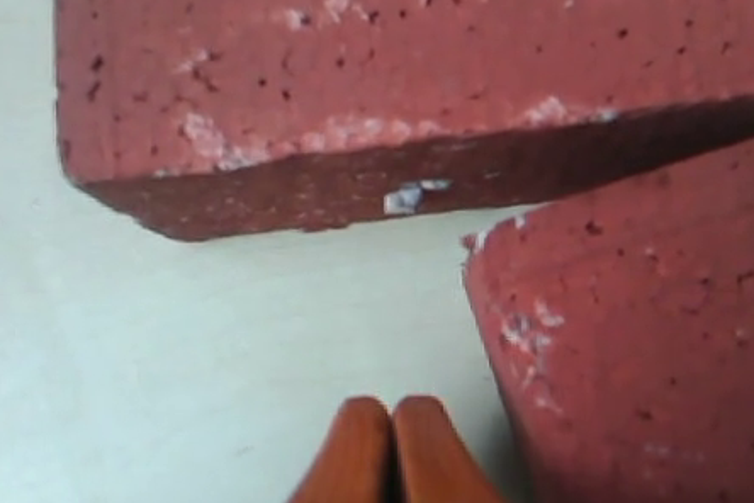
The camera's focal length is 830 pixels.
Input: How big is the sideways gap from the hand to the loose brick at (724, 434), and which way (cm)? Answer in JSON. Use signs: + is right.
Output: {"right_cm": 4.1}
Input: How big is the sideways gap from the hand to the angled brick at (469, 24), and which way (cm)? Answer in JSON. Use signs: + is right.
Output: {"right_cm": 1.2}
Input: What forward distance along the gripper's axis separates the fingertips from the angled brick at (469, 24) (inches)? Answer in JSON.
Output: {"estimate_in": 1.1}
